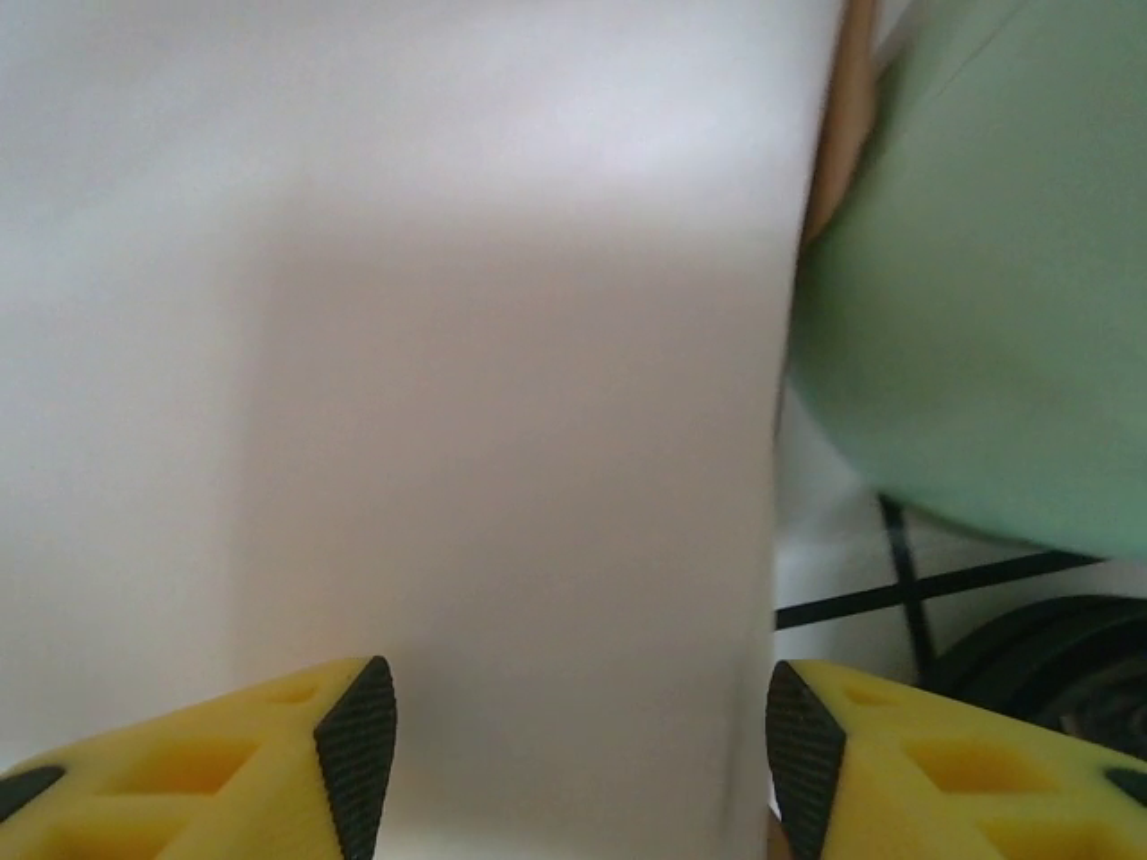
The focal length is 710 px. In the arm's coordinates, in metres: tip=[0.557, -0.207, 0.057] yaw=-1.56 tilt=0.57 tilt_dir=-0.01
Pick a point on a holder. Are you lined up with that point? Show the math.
Holder: pixel (988, 305)
Going straight down, the gripper lands at: (580, 692)
Error right in the picture ≈ 0.039 m
Error up in the picture ≈ 0.044 m
Picture right, in the arm's axes = (cos(yaw), sin(yaw)) = (cos(-1.56), sin(-1.56)) = (0.011, -1.000)
Picture up, in the arm's axes = (-sin(yaw), cos(yaw)) = (1.000, 0.011)
Move = error right · picture right + error up · picture up = 0.039 · (0.011, -1.000) + 0.044 · (1.000, 0.011) = (0.044, -0.039) m
Goal = tip + move = (0.557, -0.207) + (0.044, -0.039) = (0.601, -0.246) m
Distance to move = √(0.044² + (-0.039)²) = 0.059 m
Lined up (within 0.02 m)? 0.059 ≥ 0.02, so no
